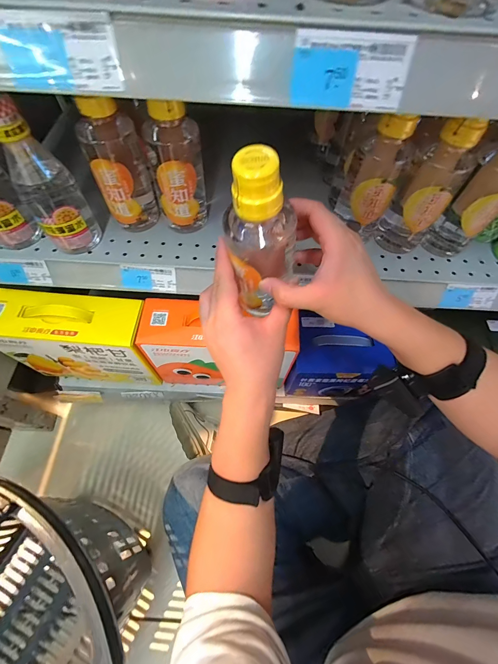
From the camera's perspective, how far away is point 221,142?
52.3 centimetres

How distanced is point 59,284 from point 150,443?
43.5 cm

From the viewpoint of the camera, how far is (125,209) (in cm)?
40.1

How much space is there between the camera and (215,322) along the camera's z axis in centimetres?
27.8

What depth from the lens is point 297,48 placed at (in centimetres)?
19.5

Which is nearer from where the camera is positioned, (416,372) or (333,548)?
(416,372)

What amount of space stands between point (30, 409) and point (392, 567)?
0.740 metres

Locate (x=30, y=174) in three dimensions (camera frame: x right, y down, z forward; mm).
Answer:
(-248, -179, 330)

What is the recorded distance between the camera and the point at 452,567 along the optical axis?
43.3 cm

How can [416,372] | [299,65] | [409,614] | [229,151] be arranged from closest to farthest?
[299,65], [416,372], [409,614], [229,151]

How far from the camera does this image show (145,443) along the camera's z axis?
704 millimetres

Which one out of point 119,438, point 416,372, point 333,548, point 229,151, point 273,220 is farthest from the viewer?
point 119,438

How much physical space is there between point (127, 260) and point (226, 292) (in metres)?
0.218

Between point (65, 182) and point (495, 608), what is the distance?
65.9 centimetres

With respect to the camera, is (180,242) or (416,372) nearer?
(416,372)

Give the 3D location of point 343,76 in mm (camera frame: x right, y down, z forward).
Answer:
(66, -179, 204)

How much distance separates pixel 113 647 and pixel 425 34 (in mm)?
535

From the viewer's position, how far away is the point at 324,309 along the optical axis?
277mm

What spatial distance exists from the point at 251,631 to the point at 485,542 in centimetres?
40.7

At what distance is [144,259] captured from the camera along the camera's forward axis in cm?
42.1

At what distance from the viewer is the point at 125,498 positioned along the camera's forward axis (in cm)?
65.2

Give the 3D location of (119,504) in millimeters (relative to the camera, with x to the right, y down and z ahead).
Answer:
(-287, 380, 642)

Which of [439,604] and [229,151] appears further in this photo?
[229,151]
